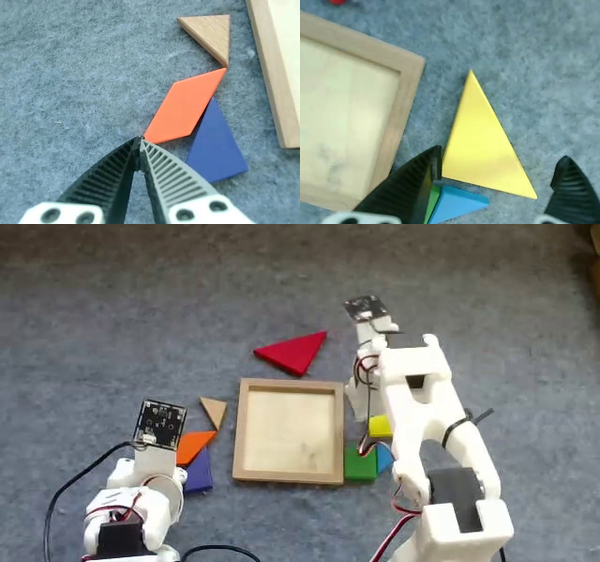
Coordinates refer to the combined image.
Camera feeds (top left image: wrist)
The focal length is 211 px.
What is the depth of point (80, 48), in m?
0.16
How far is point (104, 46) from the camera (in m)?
0.16
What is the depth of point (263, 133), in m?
0.13
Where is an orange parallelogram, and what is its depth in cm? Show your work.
Location: (184, 106)
Edges: (167, 93), (202, 113)
Apparent span = √((202 − 167)² + (113 − 93)²) = 40 px
Physical span ≈ 2.6 cm
Distance from the camera = focal length × physical span / apparent span = 211 × 2.6 / 40 = 13.7 cm
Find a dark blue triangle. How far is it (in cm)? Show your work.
Location: (214, 140)
Edges: (189, 153), (231, 133)
Apparent span = √((231 − 189)² + (153 − 133)²) = 47 px
Physical span ≈ 2.8 cm
Distance from the camera = focal length × physical span / apparent span = 211 × 2.8 / 47 = 12.6 cm
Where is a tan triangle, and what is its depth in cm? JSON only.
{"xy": [209, 29], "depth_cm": 13.7}
